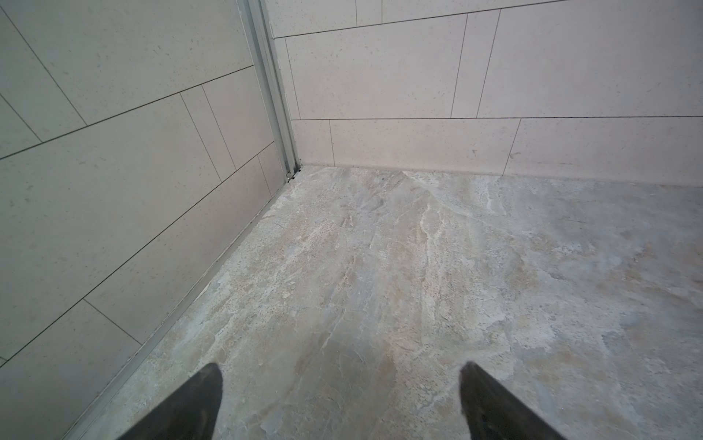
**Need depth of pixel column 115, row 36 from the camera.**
The depth is 9.7 inches.

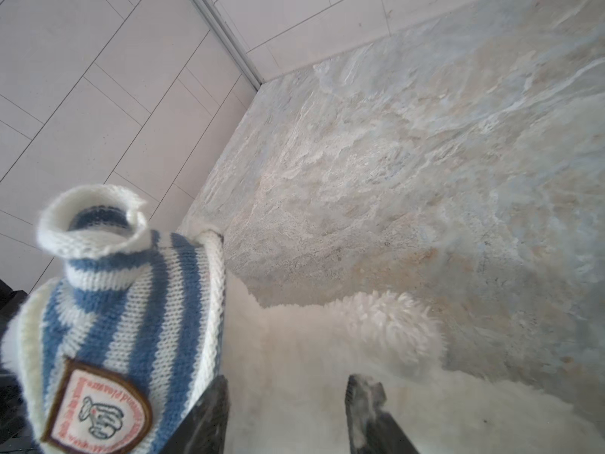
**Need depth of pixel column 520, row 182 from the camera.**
The depth is 10.3 inches.

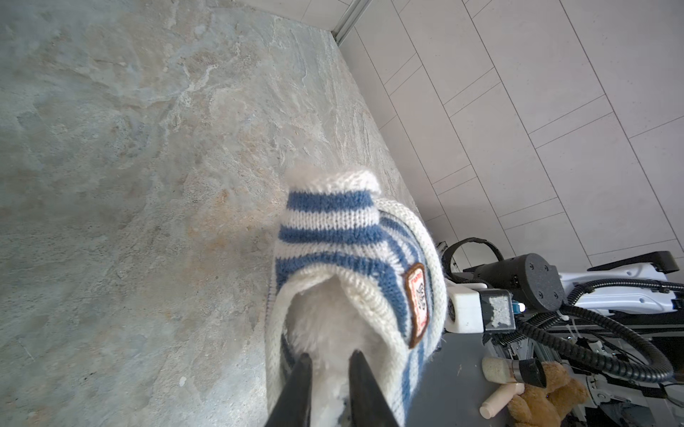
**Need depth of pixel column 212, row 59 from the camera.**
The depth is 17.4 inches.

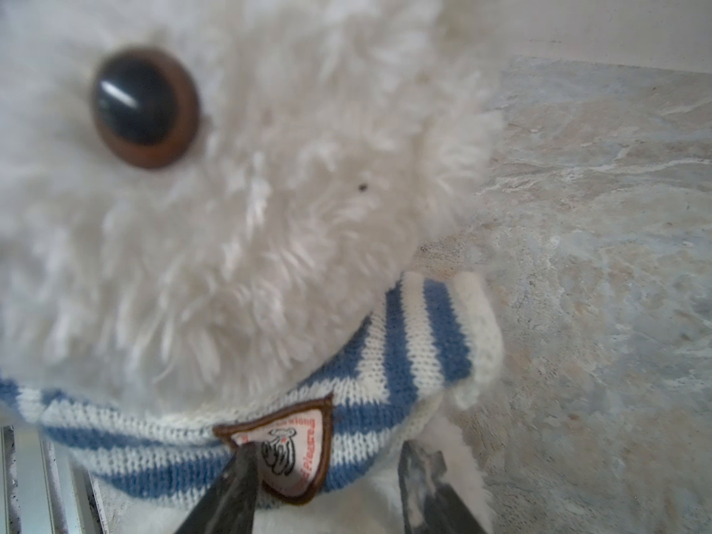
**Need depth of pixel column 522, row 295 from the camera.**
The depth is 9.9 inches.

